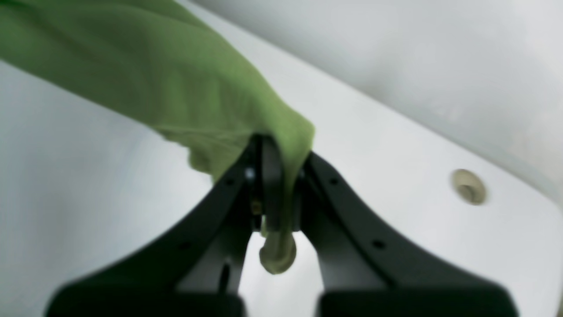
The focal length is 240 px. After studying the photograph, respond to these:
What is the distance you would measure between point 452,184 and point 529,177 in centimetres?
16.9

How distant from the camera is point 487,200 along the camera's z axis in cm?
39.1

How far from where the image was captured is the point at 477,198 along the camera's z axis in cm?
39.0

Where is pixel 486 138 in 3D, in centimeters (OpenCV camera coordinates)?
(36.9, -3.8, 43.2)

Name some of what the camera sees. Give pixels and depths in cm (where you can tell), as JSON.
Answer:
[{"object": "shirt", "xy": [176, 79]}, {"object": "round metal grommet", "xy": [468, 186], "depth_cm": 39.8}]

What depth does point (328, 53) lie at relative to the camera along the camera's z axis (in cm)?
46.1

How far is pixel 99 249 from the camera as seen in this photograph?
0.29 metres

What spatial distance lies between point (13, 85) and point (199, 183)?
0.33 m

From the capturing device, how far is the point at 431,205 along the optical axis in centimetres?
37.8

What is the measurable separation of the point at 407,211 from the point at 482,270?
0.13 metres

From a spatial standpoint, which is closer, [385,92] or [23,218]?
[23,218]

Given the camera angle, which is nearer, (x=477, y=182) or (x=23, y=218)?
(x=23, y=218)

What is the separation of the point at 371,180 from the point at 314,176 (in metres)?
0.33

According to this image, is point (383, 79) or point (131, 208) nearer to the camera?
point (131, 208)

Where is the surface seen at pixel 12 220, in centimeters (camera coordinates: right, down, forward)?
(-33.3, 7.6, 29.1)

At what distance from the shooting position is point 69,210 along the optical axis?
305 millimetres

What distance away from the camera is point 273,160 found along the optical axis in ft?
0.31

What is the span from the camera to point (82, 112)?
1.180ft
